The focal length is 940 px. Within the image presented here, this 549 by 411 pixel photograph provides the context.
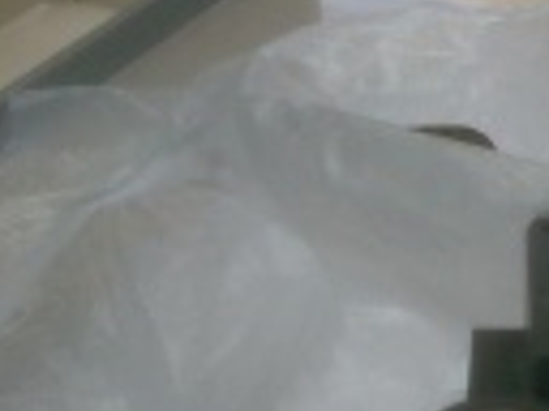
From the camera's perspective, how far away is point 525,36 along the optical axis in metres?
0.29

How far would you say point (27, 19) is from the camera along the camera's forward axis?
1.645 feet

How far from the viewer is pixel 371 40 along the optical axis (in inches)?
11.37

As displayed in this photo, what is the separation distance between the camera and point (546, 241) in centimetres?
10.3

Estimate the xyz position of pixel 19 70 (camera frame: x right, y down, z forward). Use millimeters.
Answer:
(-110, -61, 466)

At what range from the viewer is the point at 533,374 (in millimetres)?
77

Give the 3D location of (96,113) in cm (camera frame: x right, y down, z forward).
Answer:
(-4.5, -2.5, 27.1)

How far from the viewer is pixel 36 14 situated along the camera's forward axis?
19.78 inches

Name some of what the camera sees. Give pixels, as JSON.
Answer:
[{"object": "clear plastic bag", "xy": [263, 233]}]

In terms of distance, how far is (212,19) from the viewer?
33.3 centimetres

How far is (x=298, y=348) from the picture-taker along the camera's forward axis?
28.6cm
